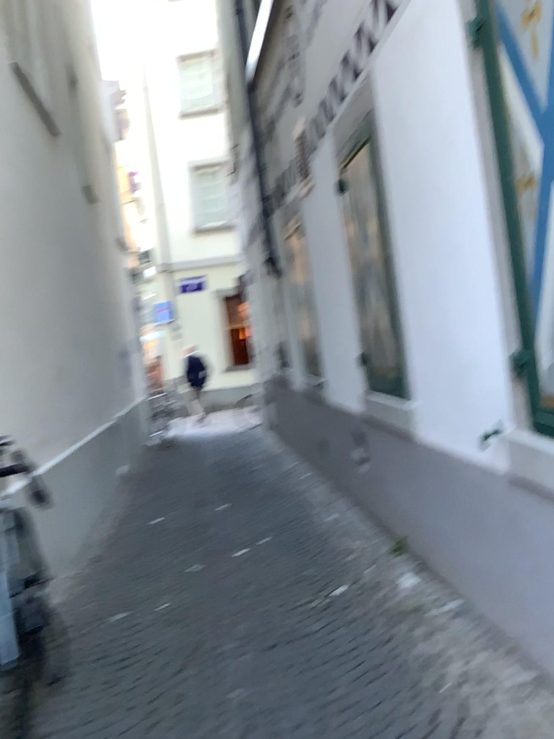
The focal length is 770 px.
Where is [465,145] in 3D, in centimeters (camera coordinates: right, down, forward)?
(64, -76, 267)

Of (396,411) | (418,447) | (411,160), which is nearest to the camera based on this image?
(411,160)

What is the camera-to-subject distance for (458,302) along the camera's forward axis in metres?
3.02

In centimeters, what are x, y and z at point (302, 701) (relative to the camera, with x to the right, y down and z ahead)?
(9, 121, 280)

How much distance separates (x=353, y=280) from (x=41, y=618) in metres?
2.60

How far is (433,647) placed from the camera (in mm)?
3083

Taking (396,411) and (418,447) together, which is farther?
(396,411)

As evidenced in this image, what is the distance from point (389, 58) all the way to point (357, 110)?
2.61 feet

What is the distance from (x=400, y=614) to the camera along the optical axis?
3.52m

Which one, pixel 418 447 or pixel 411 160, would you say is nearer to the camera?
pixel 411 160

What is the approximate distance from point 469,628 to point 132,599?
6.23ft

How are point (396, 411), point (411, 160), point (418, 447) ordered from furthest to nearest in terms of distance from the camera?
point (396, 411) > point (418, 447) > point (411, 160)

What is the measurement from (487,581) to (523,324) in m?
1.17

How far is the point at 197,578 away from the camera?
14.9 ft

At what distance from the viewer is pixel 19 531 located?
375cm

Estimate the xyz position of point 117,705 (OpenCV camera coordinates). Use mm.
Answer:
(-615, 1295, 2935)

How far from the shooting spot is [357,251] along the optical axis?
4.59 m

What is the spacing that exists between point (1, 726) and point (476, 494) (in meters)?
1.94

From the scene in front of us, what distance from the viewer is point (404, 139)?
134 inches

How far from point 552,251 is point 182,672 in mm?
2231

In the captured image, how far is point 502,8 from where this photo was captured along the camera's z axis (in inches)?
89.3

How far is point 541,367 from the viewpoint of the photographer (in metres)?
2.36
